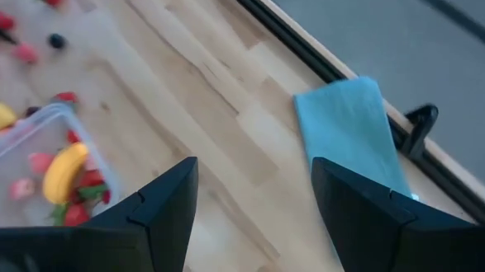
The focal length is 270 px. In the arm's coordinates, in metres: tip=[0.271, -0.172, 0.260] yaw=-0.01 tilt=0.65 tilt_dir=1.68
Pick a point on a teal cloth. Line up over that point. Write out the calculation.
Teal cloth: pixel (345, 128)
Spot straight below the gripper: (262, 191)
Offset right in the picture: about 0.119 m
Offset up in the picture: about 0.084 m
Picture right, in the arm's axes = (cos(yaw), sin(yaw)) = (cos(-0.01), sin(-0.01)) = (1.000, -0.010)
Picture up, in the arm's axes = (-sin(yaw), cos(yaw)) = (0.010, 1.000)
Move = offset right * picture right + offset up * picture up = 0.119 * (1.000, -0.010) + 0.084 * (0.010, 1.000) = (0.120, 0.083) m
New position = tip + move = (0.271, -0.172) + (0.120, 0.083) = (0.391, -0.089) m
Length of the move = sqrt(0.120^2 + 0.083^2) = 0.146 m
Lined up to begin with (within 0.02 m)? 0.146 >= 0.02, so no
